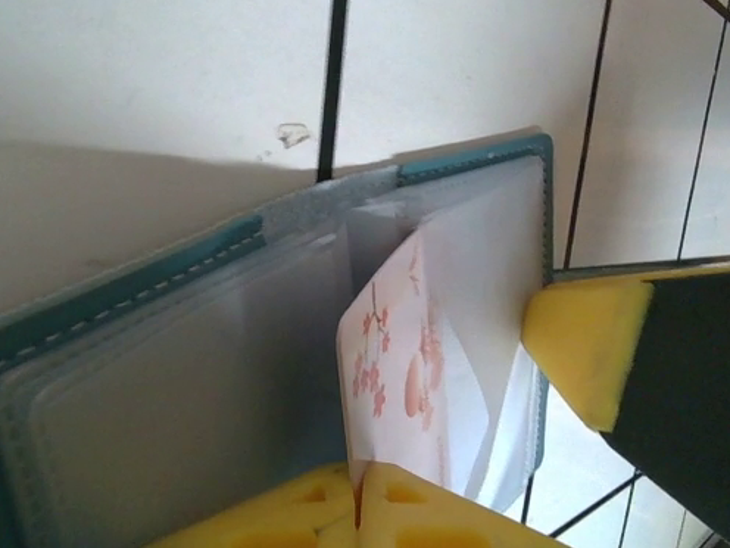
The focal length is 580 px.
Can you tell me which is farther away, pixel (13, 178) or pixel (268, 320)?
Pixel (268, 320)
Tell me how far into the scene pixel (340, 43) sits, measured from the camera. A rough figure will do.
0.11 m
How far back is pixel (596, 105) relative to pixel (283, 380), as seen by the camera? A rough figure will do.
0.07 m
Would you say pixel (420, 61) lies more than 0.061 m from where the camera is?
Yes
